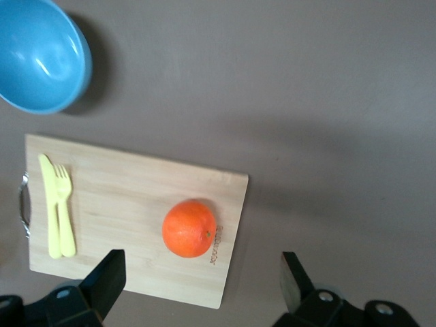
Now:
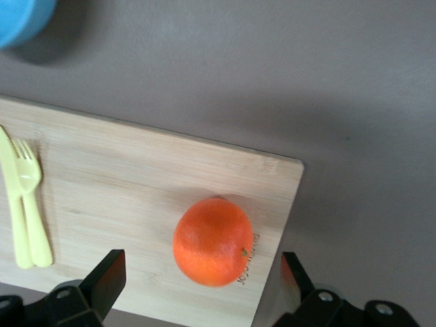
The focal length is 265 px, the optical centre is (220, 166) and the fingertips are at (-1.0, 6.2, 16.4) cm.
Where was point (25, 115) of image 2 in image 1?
[63, 148]
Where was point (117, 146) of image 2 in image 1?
[125, 167]
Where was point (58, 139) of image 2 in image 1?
[85, 163]
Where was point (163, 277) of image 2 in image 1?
[156, 261]
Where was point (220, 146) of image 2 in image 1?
[193, 165]
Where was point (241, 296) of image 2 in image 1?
[213, 273]
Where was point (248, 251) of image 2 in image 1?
[212, 234]
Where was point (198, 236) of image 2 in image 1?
[178, 222]
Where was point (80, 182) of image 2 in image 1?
[98, 193]
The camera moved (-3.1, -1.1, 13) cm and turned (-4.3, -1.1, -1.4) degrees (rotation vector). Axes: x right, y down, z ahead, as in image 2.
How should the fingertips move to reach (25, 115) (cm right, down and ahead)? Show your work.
Same point in image 1: (63, 148)
Lens distortion: small
Without the rotation = (63, 148) rotated by (4.3, 1.1, 1.4) degrees = (69, 124)
Disparity in x = 69 - 25 = 44 px
Pixels from centre = 69 - 220 = -151 px
Depth = (focal length × move right - pixels from centre × move ahead) / disparity = (265 × (-3.1) - (-151) × 13) / 44 = (-821.5 - (-1963)) / 44 = 1141.5 / 44 = 25.9 cm
Right of the camera ≈ -19.3 cm
Down from the camera ≈ -5.0 cm
Offset = (right, down, depth) - fingertips = (-19.3, -5.0, 25.9) - (-1.0, 6.2, 16.4) = (-18.3, -11.2, 9.5) cm
Between the fingers? no
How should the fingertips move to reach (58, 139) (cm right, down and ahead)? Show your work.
Same point in image 1: (85, 163)
Lens distortion: small
Without the rotation = (85, 163) rotated by (4.3, 1.1, 1.4) degrees = (91, 140)
Disparity in x = 91 - 58 = 33 px
Pixels from centre = 91 - 220 = -129 px
Depth = (focal length × move right - pixels from centre × move ahead) / disparity = (265 × (-3.1) - (-129) × 13) / 33 = (-821.5 - (-1677)) / 33 = 855.5 / 33 = 25.9 cm
Right of the camera = (x - centre x) × depth / focal length = (58 - 220) × 25.9 / 265 = -15.8 cm
Down from the camera = (y - centre y) × depth / focal length = (139 - 166) × 25.9 / 265 = -2.6 cm
Offset = (right, down, depth) - fingertips = (-15.8, -2.6, 25.9) - (-1.0, 6.2, 16.4) = (-14.8, -8.8, 9.5) cm
Between the fingers? no
